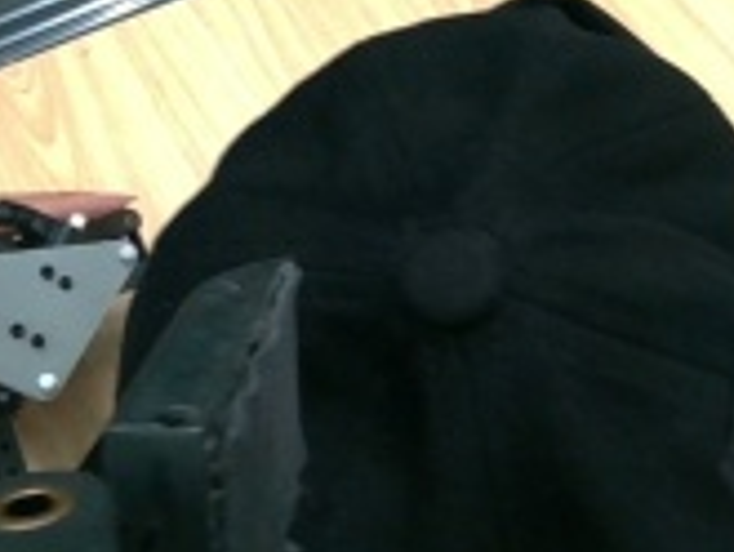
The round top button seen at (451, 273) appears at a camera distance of 14.8 centimetres.
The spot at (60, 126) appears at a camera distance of 50.2 centimetres.
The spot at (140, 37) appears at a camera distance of 52.8 centimetres.
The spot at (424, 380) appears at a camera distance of 15.1 centimetres.
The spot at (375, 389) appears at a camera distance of 15.7 centimetres.
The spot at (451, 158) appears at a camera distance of 17.1 centimetres.
